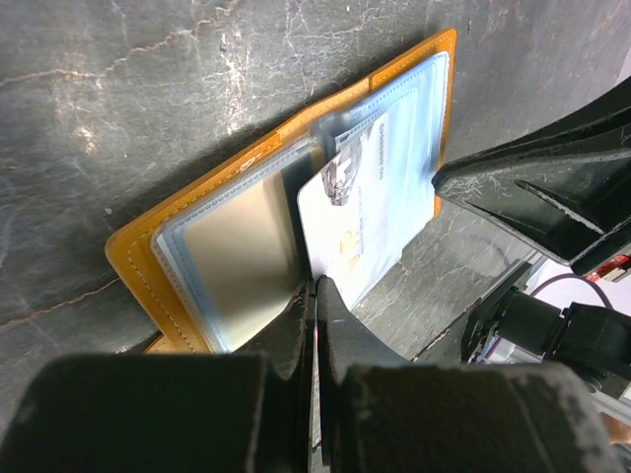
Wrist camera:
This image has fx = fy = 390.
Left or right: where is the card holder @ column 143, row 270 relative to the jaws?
Left.
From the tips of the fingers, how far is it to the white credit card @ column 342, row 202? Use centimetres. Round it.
3 centimetres.
